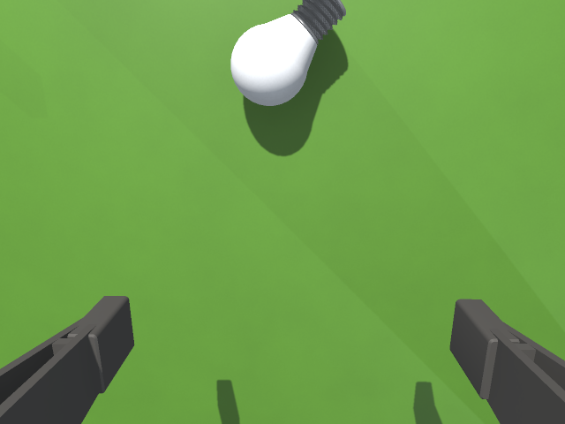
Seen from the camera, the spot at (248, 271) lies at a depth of 21.1 cm.
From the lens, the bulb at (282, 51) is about 15.3 cm away.
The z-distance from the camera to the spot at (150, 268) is 21.2 cm.
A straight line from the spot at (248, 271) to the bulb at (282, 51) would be 11.2 cm long.
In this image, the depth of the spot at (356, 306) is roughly 21.3 cm.
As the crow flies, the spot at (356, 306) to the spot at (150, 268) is 11.3 cm.
